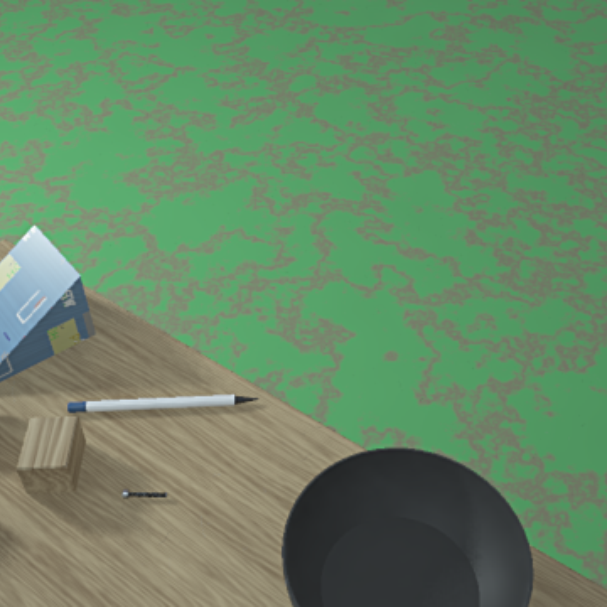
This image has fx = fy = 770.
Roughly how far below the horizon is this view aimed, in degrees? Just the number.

43

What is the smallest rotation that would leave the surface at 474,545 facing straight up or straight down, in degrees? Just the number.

44

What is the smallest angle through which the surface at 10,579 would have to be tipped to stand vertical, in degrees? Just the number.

90

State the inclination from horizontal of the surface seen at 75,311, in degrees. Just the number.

90

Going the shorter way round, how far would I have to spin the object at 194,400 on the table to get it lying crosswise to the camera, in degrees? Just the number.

3

